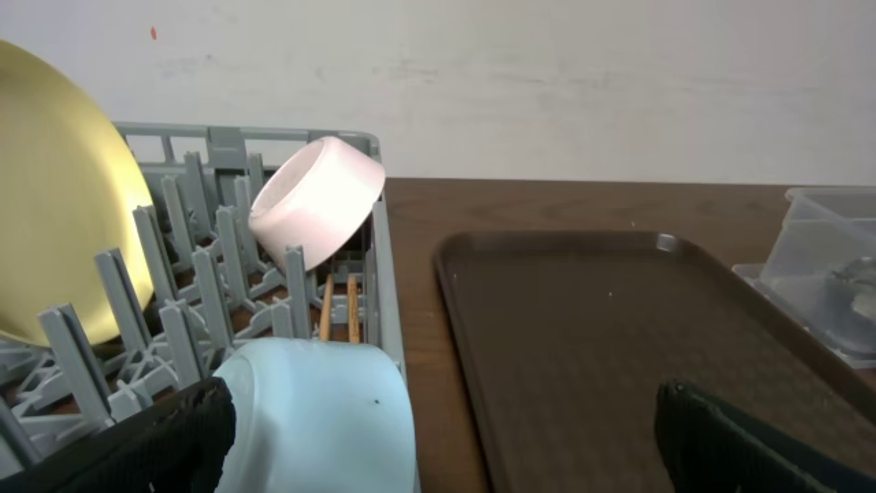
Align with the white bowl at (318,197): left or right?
left
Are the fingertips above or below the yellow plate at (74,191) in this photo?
below
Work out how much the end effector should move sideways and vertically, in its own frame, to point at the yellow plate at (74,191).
left by 0.252 meters; down by 0.026 meters
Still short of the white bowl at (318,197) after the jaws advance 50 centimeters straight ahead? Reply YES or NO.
NO
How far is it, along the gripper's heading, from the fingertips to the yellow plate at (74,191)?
about 0.217 meters
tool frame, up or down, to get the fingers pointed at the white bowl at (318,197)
down
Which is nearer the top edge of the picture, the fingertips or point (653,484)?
the fingertips
